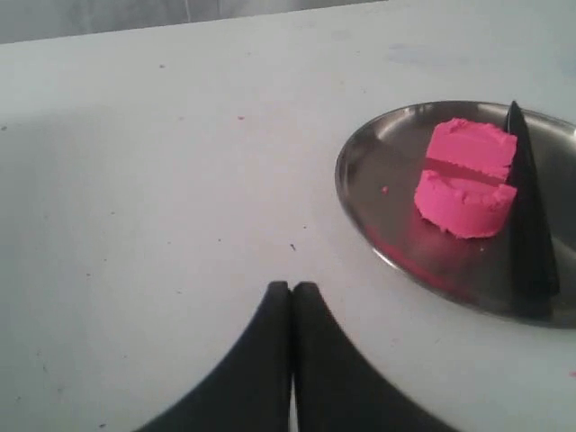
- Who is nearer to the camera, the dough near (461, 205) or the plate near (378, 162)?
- the dough
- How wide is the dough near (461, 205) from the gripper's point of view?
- 4.3 cm
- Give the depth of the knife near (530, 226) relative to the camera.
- 33.6 cm
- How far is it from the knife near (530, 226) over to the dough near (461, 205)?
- 6.6 cm
